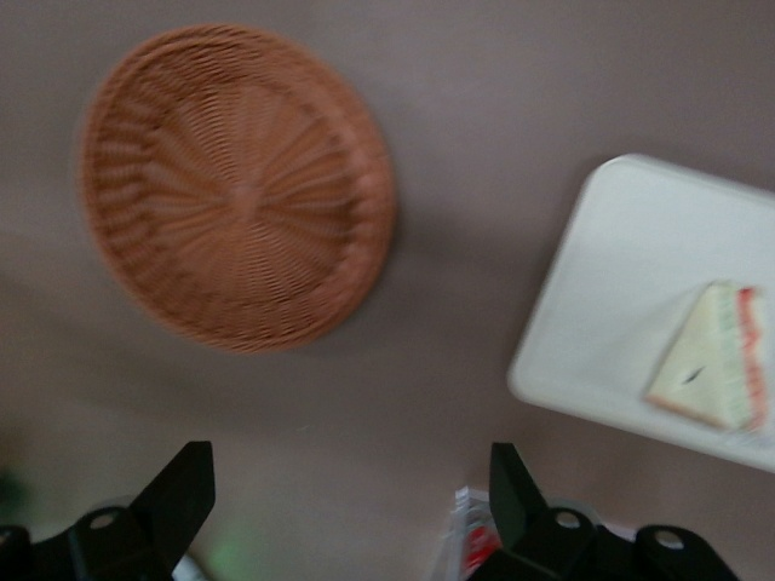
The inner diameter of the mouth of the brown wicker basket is 10.7 inches.
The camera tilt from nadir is 19°.
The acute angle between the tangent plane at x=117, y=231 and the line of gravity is 31°.
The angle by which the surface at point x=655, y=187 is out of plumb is 90°.
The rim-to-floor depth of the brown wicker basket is 1.7 inches.
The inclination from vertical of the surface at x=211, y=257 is 87°.
